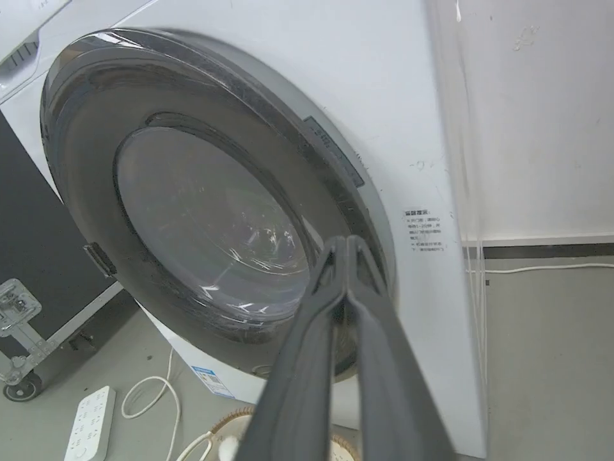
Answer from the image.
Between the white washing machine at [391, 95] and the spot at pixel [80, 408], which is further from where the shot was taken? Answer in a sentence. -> Of the two, the spot at pixel [80, 408] and the white washing machine at [391, 95], the farther is the spot at pixel [80, 408].
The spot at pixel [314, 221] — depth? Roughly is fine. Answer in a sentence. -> The photo places the spot at pixel [314, 221] at a depth of 11 inches.
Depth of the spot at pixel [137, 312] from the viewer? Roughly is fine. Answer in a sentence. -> From where the picture was taken, the spot at pixel [137, 312] is about 53 inches away.
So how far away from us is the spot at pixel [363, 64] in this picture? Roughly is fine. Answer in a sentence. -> The spot at pixel [363, 64] sits 9 inches from the camera.
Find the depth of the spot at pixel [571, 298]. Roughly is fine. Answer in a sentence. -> From where the picture was taken, the spot at pixel [571, 298] is about 26 inches away.
